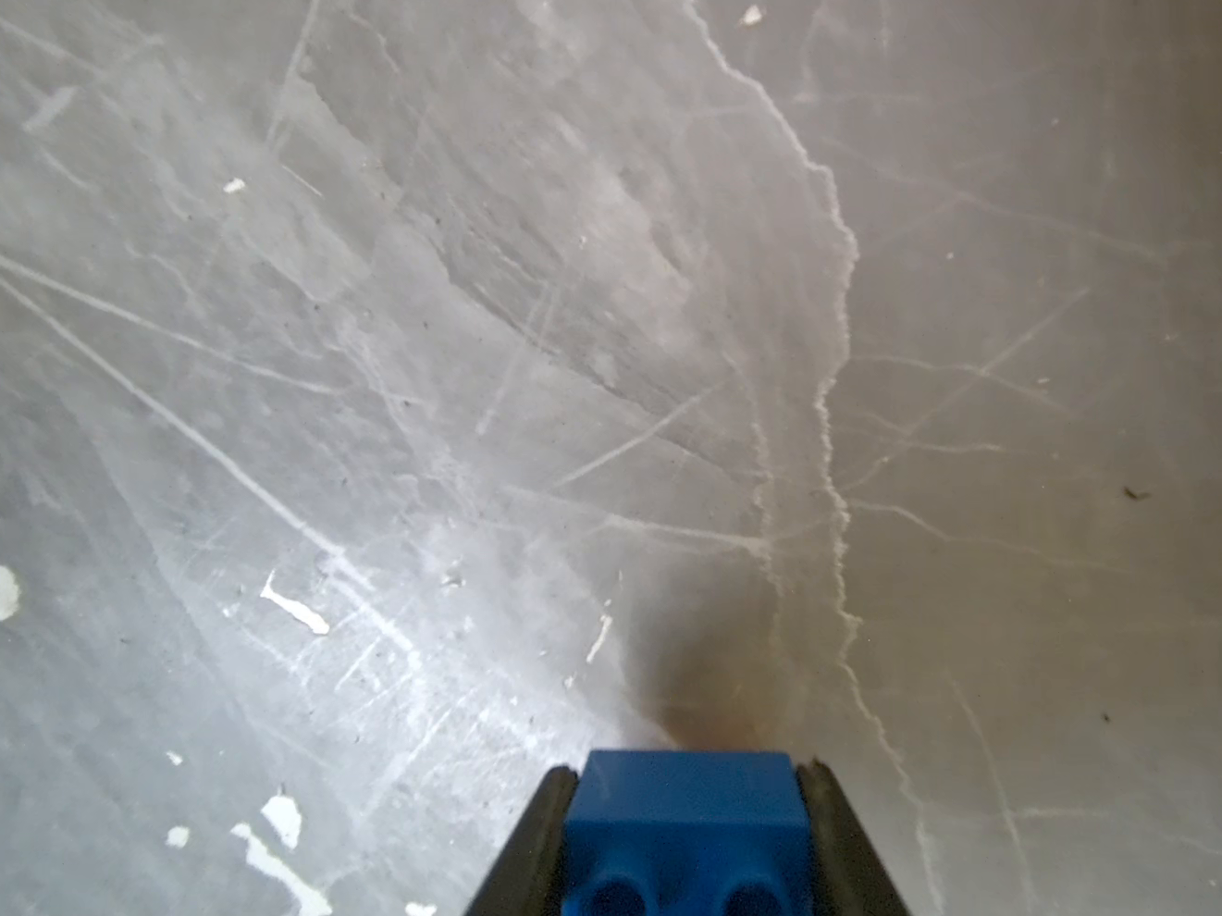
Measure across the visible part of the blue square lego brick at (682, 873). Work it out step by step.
True span ≈ 2.9 cm
Opposite edges: (564, 873), (809, 873)
Span in pixels = 809 - 564 = 245 px
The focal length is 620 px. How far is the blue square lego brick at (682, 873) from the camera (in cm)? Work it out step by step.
Depth = focal length · true span / span in pixels = 620 · 2.9 / 245 = 7.3 cm
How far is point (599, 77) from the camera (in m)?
0.098
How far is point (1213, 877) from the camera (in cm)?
11.1
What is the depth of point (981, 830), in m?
0.111
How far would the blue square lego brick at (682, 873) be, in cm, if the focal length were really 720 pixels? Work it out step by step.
Depth = focal length · true span / span in pixels = 720 · 2.9 / 245 = 8.5 cm
